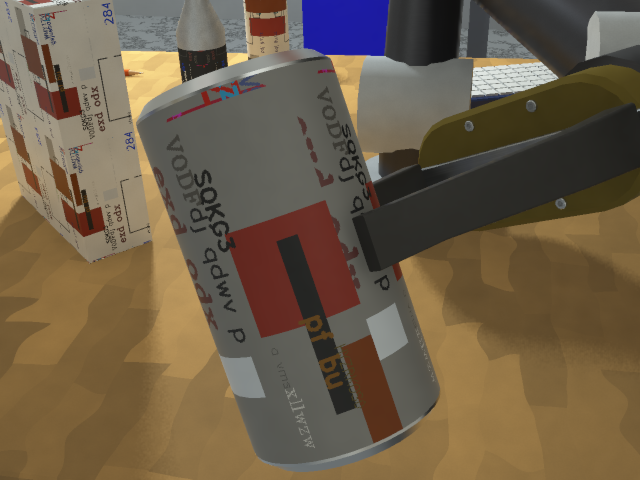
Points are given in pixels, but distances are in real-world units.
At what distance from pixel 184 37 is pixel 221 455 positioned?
534 millimetres

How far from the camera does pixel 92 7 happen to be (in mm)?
528

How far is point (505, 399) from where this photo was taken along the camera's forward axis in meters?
0.451

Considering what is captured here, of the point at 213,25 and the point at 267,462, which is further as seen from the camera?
the point at 213,25

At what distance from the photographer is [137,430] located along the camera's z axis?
1.432 ft

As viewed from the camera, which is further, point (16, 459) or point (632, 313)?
point (632, 313)

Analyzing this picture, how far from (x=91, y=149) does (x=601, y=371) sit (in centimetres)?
41.1

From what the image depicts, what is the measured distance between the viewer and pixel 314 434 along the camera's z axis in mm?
211

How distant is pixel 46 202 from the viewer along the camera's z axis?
0.656 m

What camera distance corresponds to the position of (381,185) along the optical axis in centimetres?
32.9

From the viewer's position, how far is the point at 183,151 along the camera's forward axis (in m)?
0.206

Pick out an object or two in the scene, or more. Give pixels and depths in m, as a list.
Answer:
- can (289, 260): 0.205 m

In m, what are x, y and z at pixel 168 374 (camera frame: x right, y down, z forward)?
(-0.101, 0.090, 0.481)

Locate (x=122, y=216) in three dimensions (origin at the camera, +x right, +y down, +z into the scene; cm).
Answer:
(-16.8, -2.0, 61.0)

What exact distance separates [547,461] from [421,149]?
0.195 meters

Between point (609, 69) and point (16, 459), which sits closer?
point (609, 69)

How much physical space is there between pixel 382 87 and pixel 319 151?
16.07 inches

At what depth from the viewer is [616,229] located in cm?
63.3
